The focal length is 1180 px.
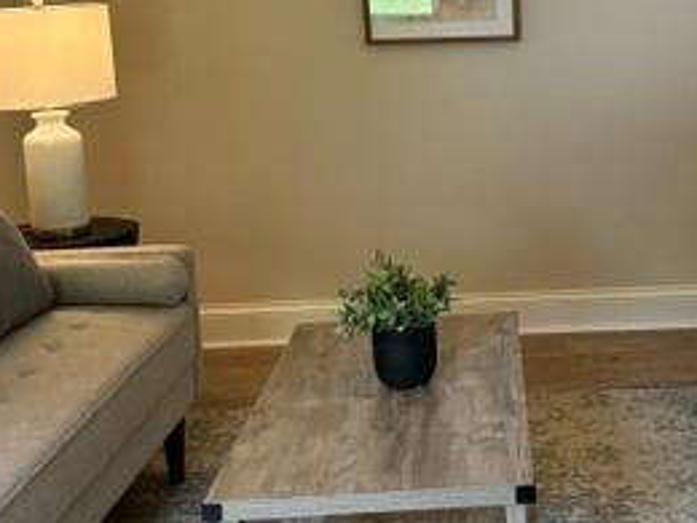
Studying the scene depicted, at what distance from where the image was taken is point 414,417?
218 cm

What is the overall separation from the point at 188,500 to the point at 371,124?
1455 mm

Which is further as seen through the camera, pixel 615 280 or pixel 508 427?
pixel 615 280

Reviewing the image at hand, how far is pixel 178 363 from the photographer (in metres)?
2.94

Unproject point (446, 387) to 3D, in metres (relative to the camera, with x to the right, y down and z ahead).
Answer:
(0.19, 0.24, 2.33)

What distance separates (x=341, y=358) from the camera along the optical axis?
2.56 m

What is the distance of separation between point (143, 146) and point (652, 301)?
1.79m

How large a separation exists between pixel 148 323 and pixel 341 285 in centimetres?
127

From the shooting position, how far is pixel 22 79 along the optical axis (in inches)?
128

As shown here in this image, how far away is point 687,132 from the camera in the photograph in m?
3.78

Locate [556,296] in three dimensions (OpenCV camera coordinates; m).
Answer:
(0.71, 0.12, 3.98)

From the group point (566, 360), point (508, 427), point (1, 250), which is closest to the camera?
point (508, 427)

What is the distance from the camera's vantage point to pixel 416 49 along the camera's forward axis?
12.6ft

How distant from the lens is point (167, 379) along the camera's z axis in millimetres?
2853

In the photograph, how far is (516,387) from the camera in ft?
7.53

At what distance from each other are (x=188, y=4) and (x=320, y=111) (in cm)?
55

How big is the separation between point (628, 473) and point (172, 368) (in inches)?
44.0

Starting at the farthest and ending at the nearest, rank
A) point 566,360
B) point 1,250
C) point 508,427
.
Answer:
point 566,360 → point 1,250 → point 508,427

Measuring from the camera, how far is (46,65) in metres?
3.24

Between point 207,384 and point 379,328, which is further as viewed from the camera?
point 207,384

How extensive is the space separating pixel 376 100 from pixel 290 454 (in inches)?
80.8

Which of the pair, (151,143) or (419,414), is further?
(151,143)

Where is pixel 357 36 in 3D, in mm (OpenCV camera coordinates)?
(30, -739, 3851)
